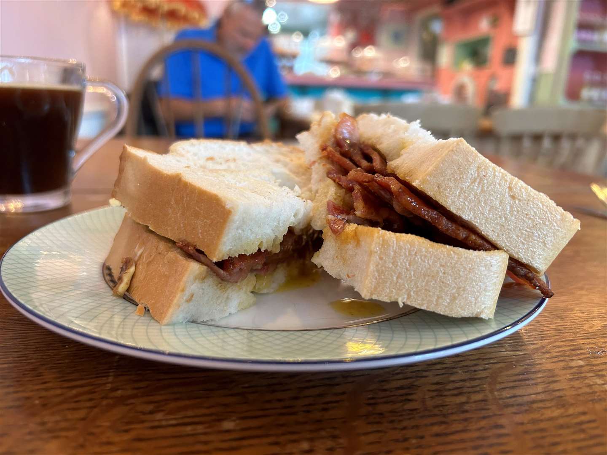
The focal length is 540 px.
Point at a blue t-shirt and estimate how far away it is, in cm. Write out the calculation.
Pixel: (218, 80)
Edge pixels: (159, 82), (281, 76)
Apparent size = sqrt((281 - 159)^2 + (82 - 76)^2) = 122 px
Real size ≈ 46.6 cm
Depth = focal length * real size / apparent size = 540 * 46.6 / 122 = 206.3 cm
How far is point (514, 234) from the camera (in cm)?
49.8
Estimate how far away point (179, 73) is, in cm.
200.9
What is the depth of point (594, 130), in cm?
191.8
